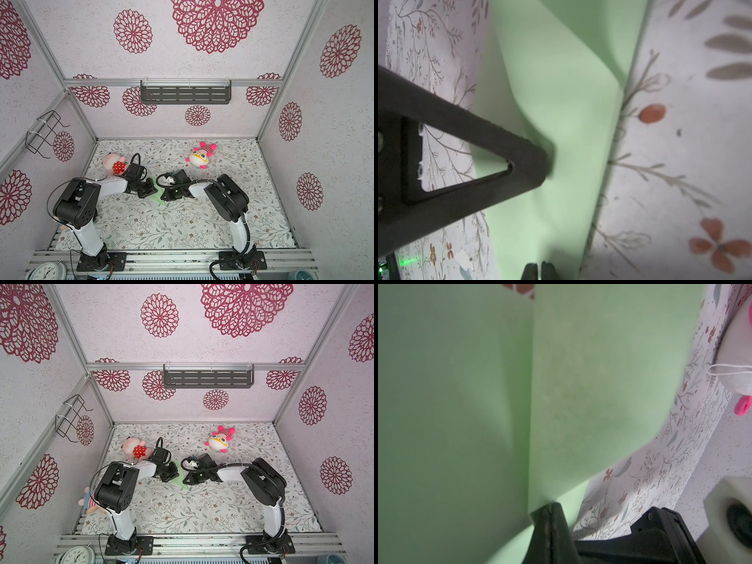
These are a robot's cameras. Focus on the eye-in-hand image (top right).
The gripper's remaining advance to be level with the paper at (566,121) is 2 centimeters.
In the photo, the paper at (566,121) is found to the right of the gripper.
